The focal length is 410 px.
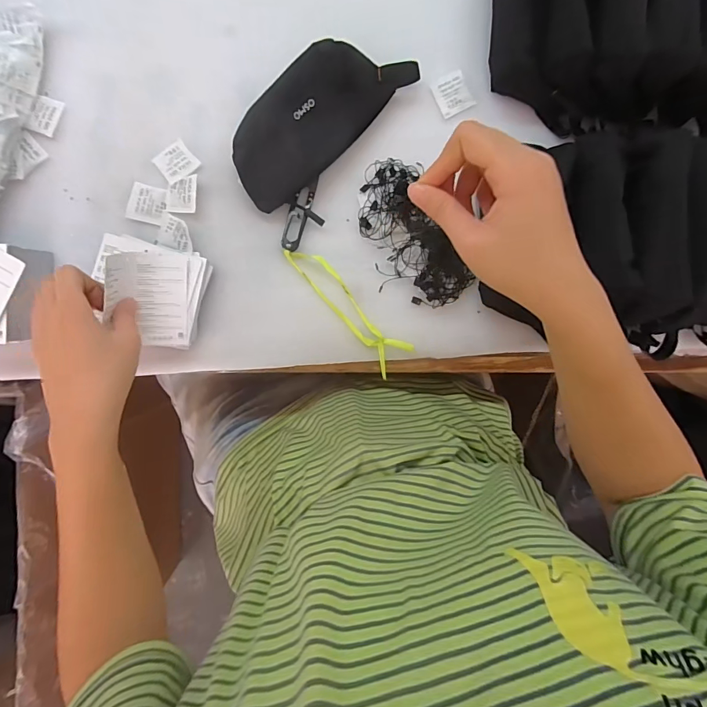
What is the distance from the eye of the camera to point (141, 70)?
401 mm

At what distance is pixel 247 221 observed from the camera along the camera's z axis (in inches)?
16.36

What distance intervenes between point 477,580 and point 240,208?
38.1cm

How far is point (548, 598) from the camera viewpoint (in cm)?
23.0

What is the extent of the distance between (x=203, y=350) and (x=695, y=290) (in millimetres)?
474

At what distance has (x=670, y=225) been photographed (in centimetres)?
35.3

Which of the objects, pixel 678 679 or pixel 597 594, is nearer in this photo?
pixel 678 679

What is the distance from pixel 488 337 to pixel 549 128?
9.73 inches

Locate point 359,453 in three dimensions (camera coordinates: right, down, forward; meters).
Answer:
(0.005, 0.085, 0.369)

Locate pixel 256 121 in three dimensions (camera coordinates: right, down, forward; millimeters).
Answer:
(-95, -227, 374)

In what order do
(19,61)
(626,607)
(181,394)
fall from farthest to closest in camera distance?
(181,394), (19,61), (626,607)

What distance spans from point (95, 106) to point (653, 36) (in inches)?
21.92

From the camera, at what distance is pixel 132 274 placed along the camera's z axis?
0.366m

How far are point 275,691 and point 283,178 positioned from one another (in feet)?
1.308

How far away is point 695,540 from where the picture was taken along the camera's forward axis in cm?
26.1

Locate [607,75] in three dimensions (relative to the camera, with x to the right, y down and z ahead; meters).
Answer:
(0.247, -0.271, 0.369)

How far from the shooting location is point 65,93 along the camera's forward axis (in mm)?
408

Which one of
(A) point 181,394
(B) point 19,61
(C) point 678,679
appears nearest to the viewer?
(C) point 678,679

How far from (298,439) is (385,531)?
163mm

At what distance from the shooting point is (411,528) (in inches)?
11.97

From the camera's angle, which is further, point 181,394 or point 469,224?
point 181,394

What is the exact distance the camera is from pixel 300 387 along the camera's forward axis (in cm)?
52.7

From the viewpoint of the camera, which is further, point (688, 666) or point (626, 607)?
point (626, 607)
